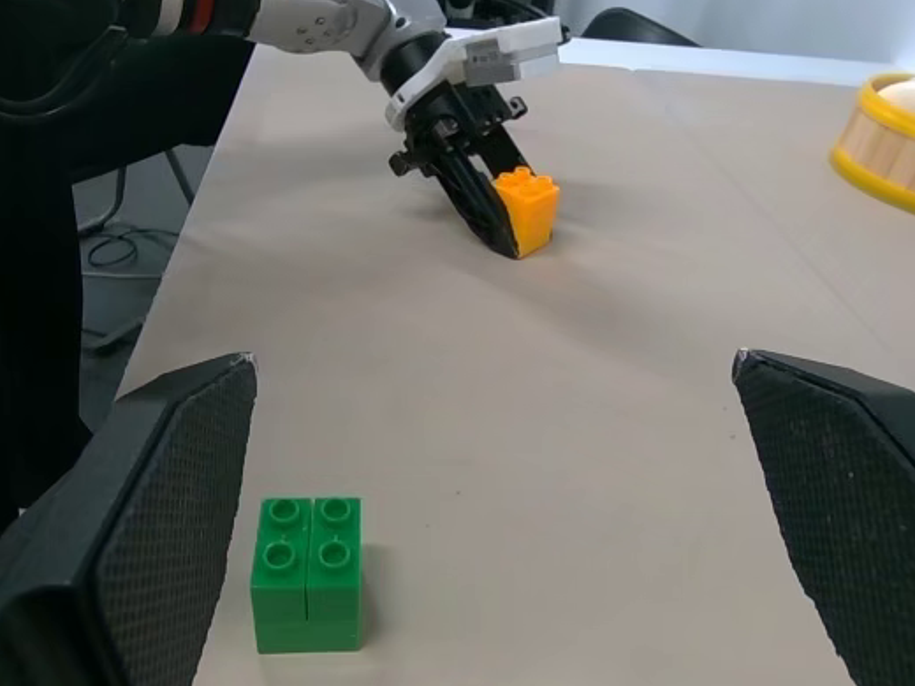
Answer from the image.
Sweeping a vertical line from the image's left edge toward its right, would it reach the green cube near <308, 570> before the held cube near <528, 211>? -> yes
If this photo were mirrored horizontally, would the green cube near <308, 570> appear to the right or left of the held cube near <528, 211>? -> right
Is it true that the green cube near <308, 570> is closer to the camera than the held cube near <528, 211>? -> yes
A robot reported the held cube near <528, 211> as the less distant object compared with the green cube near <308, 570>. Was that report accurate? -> no
